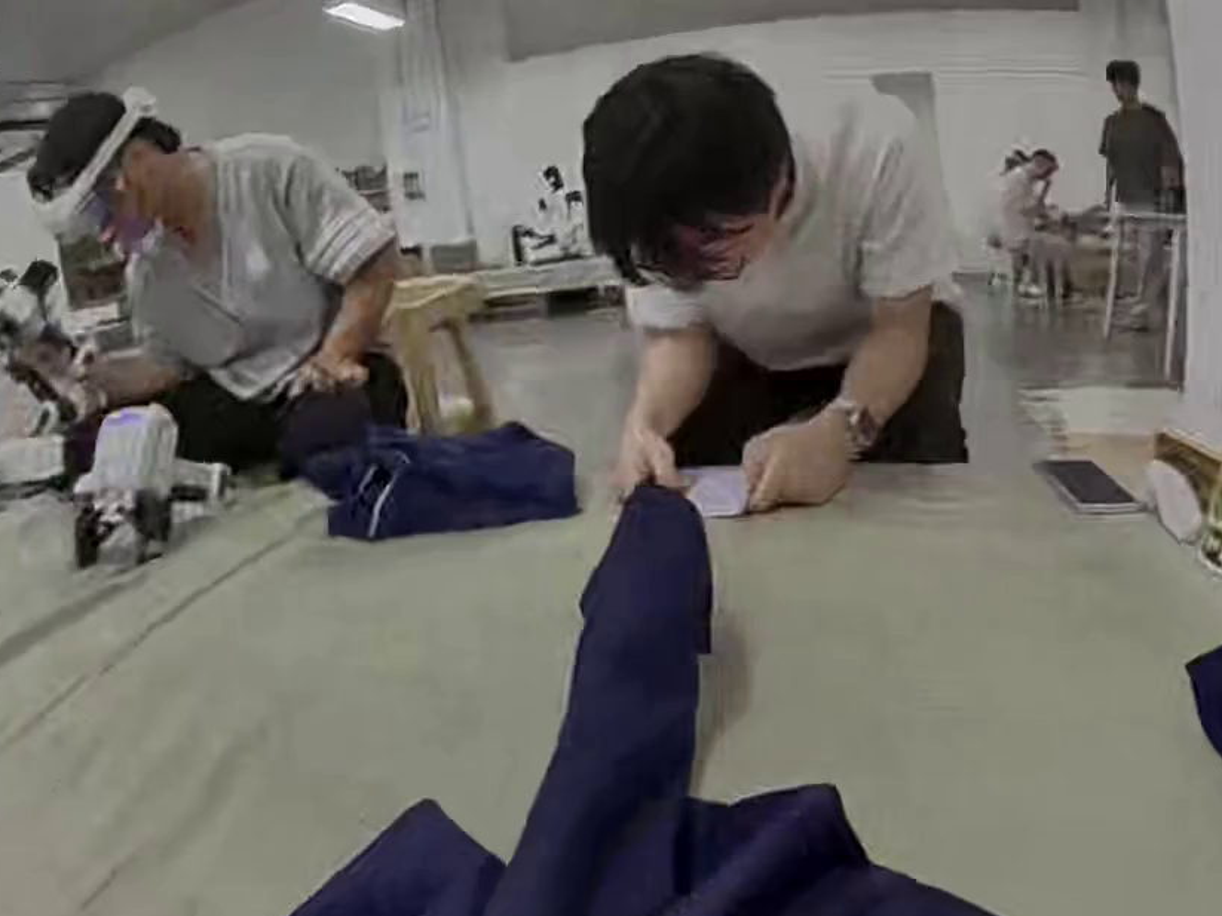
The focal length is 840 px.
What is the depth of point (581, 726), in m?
0.41
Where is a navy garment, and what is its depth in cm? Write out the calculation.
Position in the image: (392, 487)
Edge pixels: (322, 489), (573, 462)
Size in pixels = sqrt((573 - 322)**2 + (489 - 462)**2) = 252 px
Actual size ~ 27.9 cm
Distance = focal length * actual size / size in pixels = 840 * 27.9 / 252 = 93.0 cm
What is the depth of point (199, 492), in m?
1.10
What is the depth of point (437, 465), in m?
0.90
